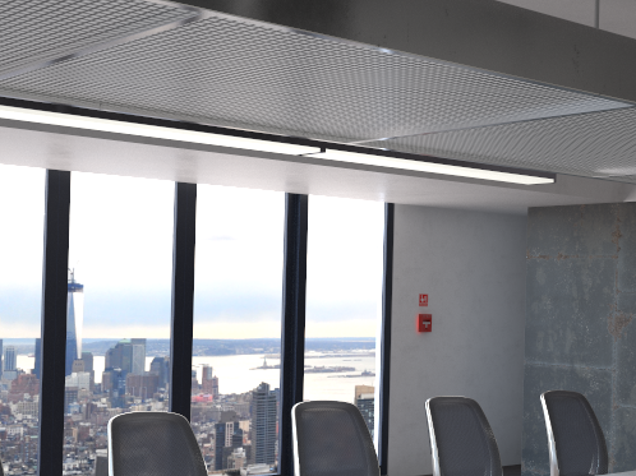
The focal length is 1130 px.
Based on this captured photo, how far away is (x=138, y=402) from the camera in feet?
28.9

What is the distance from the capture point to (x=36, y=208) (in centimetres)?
826

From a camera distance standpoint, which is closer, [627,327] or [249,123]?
[249,123]

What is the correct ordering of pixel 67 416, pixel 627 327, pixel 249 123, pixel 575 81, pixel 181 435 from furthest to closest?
pixel 627 327 > pixel 67 416 > pixel 181 435 > pixel 249 123 > pixel 575 81

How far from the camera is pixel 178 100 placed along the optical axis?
147 inches

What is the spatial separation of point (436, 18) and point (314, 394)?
7.26 m

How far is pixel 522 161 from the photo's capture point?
5188 mm

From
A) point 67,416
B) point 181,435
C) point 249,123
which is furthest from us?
point 67,416

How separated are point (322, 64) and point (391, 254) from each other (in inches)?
295

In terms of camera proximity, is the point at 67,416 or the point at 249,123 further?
the point at 67,416

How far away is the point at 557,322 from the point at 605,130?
6.13 m

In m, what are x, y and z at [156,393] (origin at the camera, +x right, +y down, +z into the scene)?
(-1.28, 1.24, 8.91)

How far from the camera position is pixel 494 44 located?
10.1ft

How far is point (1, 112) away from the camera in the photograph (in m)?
4.96

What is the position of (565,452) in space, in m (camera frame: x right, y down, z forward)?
(1.39, 1.21, 6.41)

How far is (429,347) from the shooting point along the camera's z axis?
10.8 meters

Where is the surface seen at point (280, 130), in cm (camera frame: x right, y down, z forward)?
(-14, -41, 432)

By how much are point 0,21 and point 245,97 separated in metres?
1.11

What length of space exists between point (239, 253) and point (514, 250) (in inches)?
136

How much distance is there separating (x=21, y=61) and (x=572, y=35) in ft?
5.14

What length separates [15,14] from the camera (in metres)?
2.61

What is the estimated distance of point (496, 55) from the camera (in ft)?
10.1
